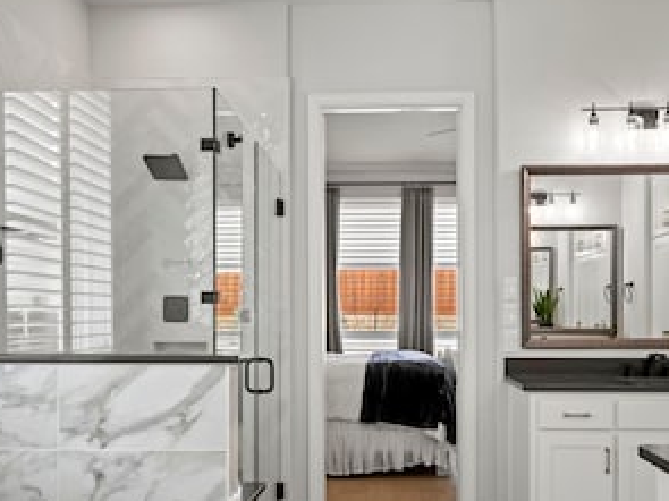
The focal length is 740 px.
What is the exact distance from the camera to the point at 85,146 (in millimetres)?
2810

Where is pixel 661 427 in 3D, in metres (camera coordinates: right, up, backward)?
(1.40, -0.76, -3.02)

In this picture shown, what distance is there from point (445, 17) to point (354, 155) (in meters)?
3.18

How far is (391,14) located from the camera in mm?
3878

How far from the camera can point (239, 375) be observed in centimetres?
248

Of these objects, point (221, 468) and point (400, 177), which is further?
point (400, 177)

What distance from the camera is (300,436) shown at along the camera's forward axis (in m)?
3.66

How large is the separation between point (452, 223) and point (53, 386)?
542 cm

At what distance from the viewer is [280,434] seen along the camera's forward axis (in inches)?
138

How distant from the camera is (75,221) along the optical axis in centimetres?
280

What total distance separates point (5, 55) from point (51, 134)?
505 millimetres

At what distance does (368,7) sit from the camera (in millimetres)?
3889

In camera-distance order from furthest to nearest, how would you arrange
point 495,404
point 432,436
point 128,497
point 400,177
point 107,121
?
point 400,177, point 432,436, point 495,404, point 107,121, point 128,497

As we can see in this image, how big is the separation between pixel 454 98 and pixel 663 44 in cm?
105

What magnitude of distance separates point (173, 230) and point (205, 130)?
36cm

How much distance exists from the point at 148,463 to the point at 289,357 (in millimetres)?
1510

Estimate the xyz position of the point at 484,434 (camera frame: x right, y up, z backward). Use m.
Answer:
(0.76, -0.93, -3.61)

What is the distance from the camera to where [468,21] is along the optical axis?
3.85m

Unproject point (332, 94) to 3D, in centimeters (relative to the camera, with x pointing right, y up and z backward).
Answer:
(-1, 77, -385)

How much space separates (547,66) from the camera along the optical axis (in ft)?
12.3

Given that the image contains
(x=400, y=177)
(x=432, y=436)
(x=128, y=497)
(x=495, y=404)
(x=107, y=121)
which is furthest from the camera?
(x=400, y=177)

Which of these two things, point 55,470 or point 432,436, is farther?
point 432,436

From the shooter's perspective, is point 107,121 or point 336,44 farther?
point 336,44
